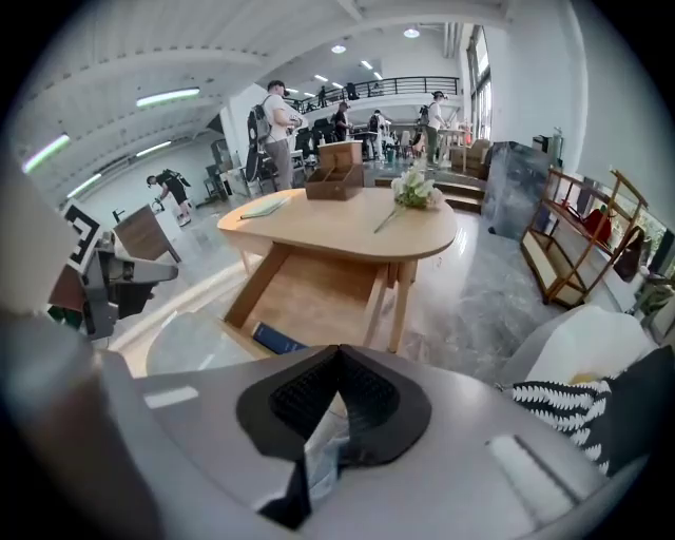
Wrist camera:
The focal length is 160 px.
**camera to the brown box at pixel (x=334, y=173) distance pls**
58.0cm

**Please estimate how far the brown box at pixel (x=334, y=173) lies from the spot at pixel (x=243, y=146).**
425.8cm

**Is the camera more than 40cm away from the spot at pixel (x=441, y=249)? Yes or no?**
no

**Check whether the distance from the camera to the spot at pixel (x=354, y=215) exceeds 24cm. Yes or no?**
yes

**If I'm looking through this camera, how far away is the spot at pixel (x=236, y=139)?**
282.5cm

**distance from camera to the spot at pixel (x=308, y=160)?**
316.0cm

